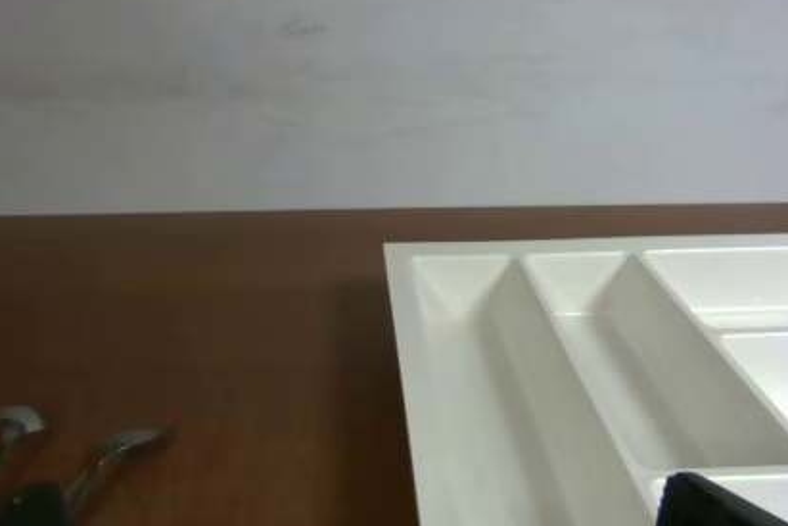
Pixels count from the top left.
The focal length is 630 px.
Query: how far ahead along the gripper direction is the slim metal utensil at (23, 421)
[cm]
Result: 21.3
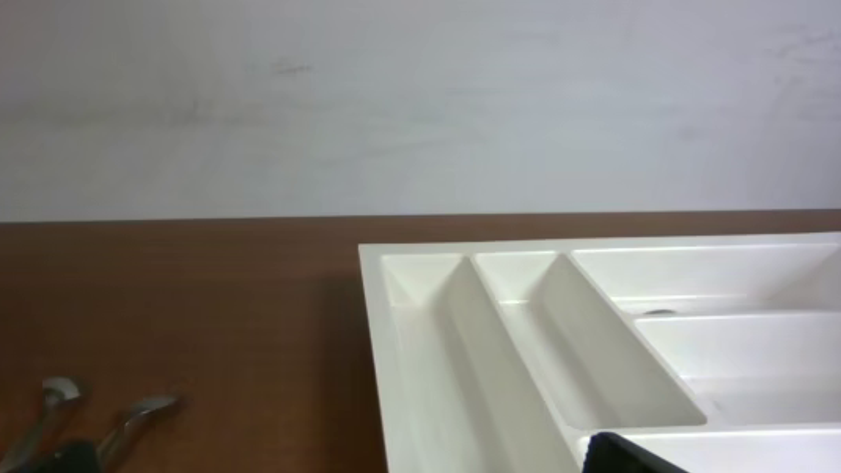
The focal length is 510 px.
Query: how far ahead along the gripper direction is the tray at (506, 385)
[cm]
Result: 19.3
